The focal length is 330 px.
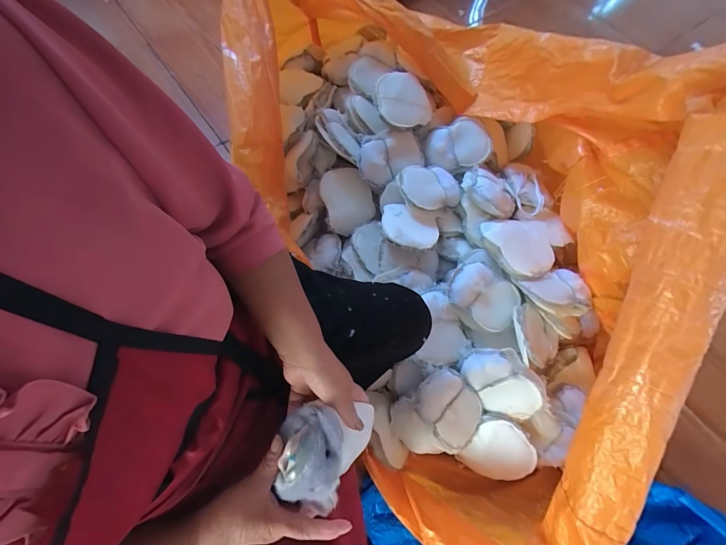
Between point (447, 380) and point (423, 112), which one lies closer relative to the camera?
point (447, 380)

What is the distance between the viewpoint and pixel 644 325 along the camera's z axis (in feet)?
1.482

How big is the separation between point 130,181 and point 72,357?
11.4cm

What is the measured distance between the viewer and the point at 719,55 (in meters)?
0.464

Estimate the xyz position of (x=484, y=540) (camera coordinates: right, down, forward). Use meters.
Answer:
(0.252, 0.554, 0.673)

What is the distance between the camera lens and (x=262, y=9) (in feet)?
2.196

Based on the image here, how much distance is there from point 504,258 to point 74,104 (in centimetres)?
76.3

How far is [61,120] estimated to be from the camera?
0.570ft

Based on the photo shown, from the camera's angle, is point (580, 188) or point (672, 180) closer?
point (672, 180)

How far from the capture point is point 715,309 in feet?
1.373

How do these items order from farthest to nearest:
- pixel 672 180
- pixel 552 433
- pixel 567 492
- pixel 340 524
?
1. pixel 552 433
2. pixel 567 492
3. pixel 672 180
4. pixel 340 524

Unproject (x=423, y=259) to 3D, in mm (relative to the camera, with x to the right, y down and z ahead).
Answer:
(157, -34, 842)

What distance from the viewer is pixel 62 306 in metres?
0.176

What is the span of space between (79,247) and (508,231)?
2.634 ft

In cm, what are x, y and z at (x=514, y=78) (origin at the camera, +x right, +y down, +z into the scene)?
(37.5, -47.9, 80.4)

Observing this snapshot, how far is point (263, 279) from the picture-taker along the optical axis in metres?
0.387

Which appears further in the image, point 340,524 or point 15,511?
point 340,524

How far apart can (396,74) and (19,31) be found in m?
0.800

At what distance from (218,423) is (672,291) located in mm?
588

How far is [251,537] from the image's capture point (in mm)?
344

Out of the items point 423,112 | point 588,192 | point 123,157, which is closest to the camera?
point 123,157

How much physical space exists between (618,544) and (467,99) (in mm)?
1025

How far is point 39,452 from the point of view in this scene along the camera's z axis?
173 millimetres
